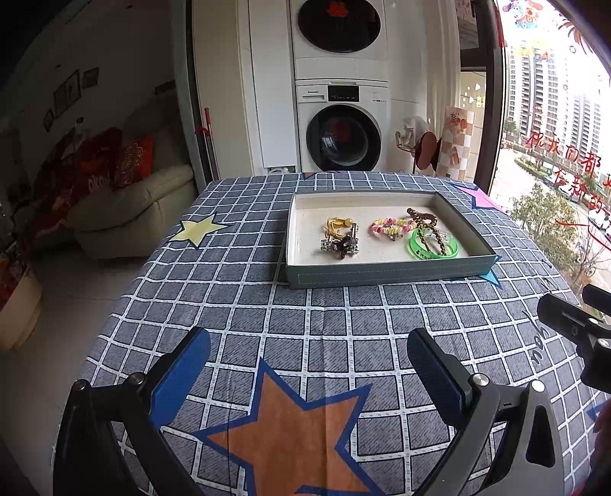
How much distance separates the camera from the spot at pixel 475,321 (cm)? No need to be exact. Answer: 22 cm
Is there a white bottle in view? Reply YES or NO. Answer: NO
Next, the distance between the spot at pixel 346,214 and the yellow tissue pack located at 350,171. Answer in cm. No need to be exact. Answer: not visible
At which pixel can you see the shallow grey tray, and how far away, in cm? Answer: 386,274, 27 cm
